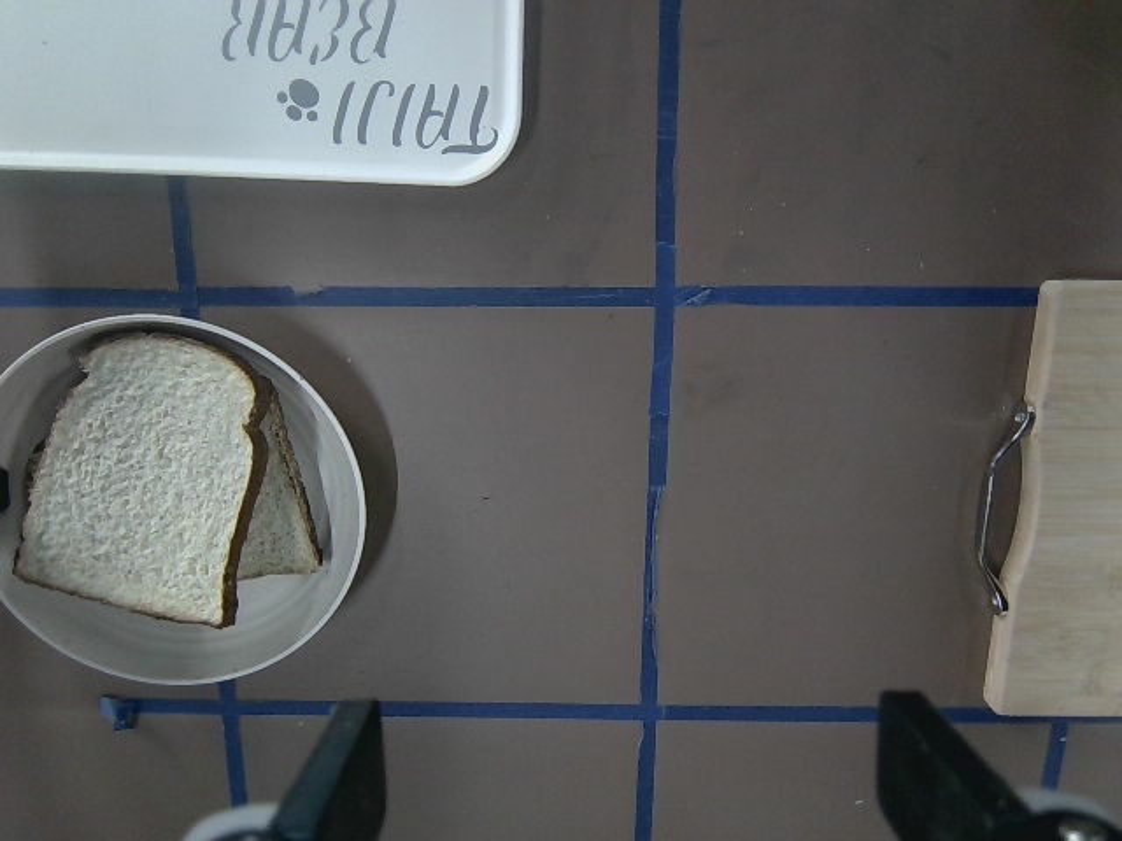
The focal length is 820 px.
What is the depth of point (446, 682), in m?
0.469
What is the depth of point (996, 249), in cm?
40.6
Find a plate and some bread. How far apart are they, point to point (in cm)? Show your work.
Plate: at (283, 608), depth ≈ 45.1 cm
Bread: at (149, 472), depth ≈ 40.9 cm
Offset in the image plane ≈ 9.4 cm
Depth offset = 45.1 − 40.9 = 4.2 cm
Distance = √(offset in the image plane² + depth offset²) = √(9.4² + 4.2²) = 10.3 cm
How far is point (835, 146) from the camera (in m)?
0.396
